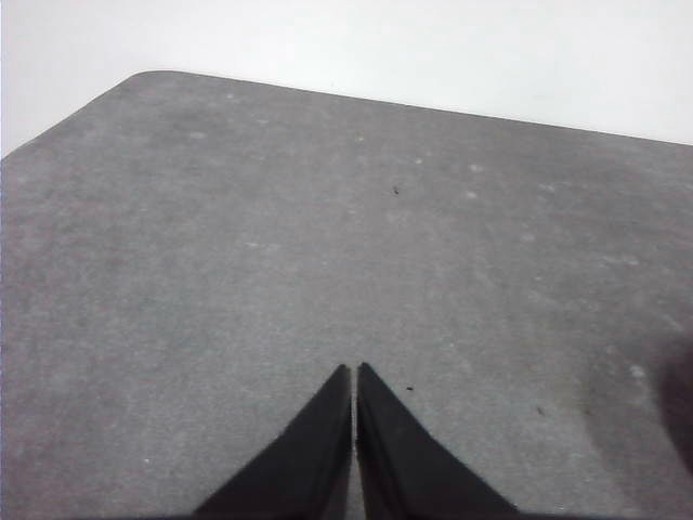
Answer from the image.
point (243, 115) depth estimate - 59.9 cm.
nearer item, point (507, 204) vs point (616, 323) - Point (616, 323).
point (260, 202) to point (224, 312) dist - 14.8 cm.
